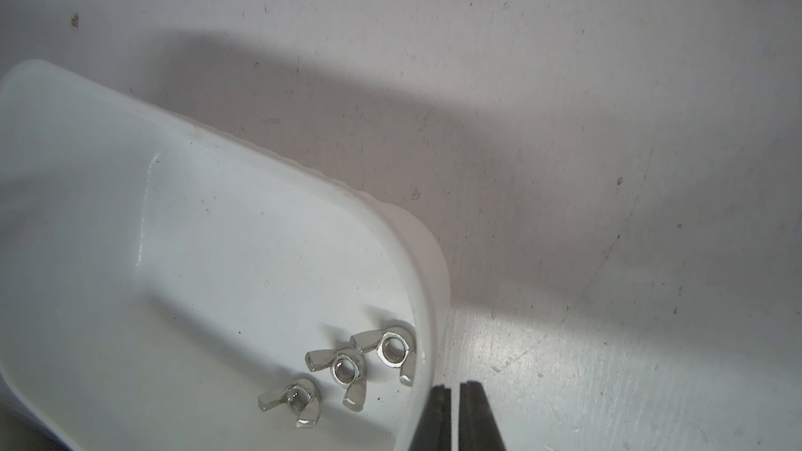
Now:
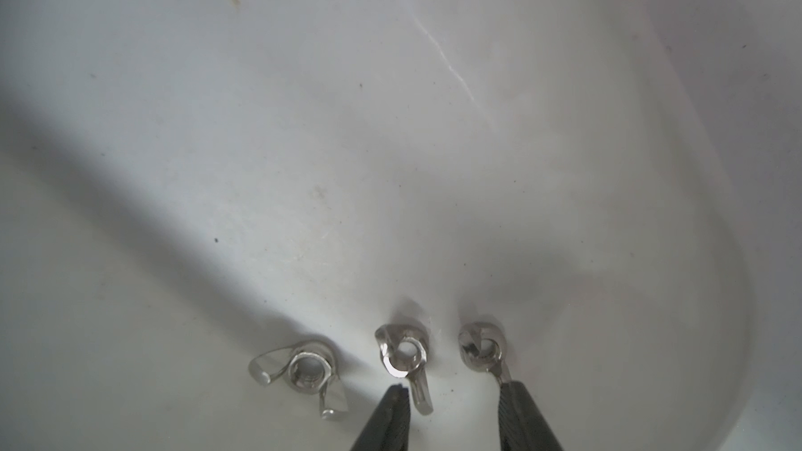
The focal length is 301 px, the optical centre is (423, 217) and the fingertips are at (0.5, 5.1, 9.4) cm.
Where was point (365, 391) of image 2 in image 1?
[335, 405]
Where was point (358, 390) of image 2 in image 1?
[330, 405]
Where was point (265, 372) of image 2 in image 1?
[262, 402]
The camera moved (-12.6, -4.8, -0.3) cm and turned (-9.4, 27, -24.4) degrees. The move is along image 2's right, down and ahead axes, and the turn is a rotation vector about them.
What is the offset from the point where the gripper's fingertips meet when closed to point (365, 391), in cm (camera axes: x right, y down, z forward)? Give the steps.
Same point in image 1: (335, 405)
Lens distortion: small
Without the rotation = (335, 405) rotated by (9.4, -27, 24.4) degrees = (70, 297)
Disparity in x = 70 - 365 = -295 px
Pixels from centre = 70 - 423 = -353 px
Depth = (focal length · move right - pixels from centre · move ahead) / disparity = (301 · (-12.6) - (-353) · (-0.3)) / (-295) = (-3792.6 - 105.9) / (-295) = -3898.5 / (-295) = 13.2 cm
Right of the camera ≈ -2.6 cm
Down from the camera ≈ 7.1 cm
From the fingertips = (right, down, depth) - fingertips = (-2.6, 7.1, 13.2) - (0.5, 5.1, 9.4) = (-3.1, 2.0, 3.8) cm
Between the fingers? no
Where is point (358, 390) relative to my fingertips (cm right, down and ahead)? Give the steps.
Same point in image 1: (330, 405)
Lens distortion: small
Without the rotation = (330, 405) rotated by (9.4, -27, 24.4) degrees = (61, 296)
Disparity in x = 61 - 358 = -297 px
Pixels from centre = 61 - 423 = -362 px
Depth = (focal length · move right - pixels from centre · move ahead) / disparity = (301 · (-12.6) - (-362) · (-0.3)) / (-297) = (-3792.6 - 108.6) / (-297) = -3901.2 / (-297) = 13.1 cm
Right of the camera ≈ -2.9 cm
Down from the camera ≈ 7.0 cm
From the fingertips = (right, down, depth) - fingertips = (-2.9, 7.0, 13.1) - (0.5, 5.1, 9.4) = (-3.4, 1.9, 3.7) cm
Between the fingers? no
